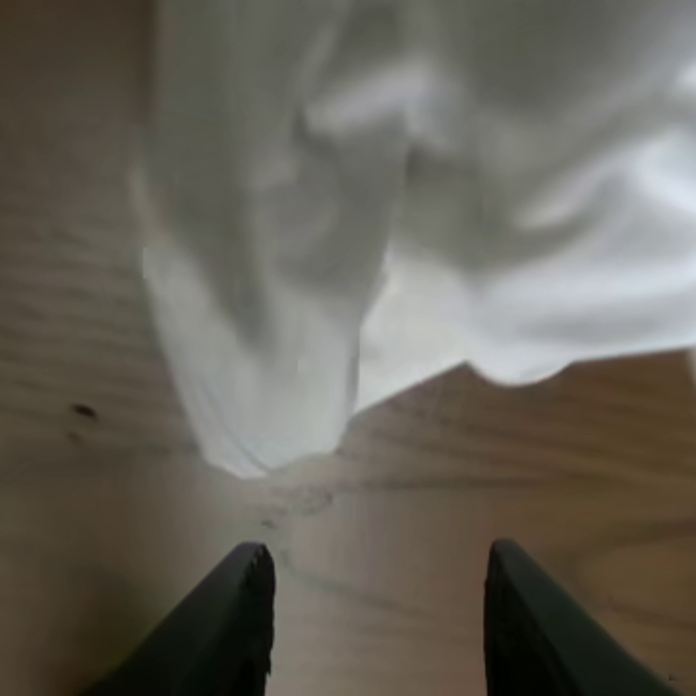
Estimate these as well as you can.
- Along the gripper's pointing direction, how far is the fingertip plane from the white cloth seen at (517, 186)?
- 6 cm.
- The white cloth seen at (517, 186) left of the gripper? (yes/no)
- No.
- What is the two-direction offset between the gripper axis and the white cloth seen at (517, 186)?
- Right 3 cm, then up 5 cm.
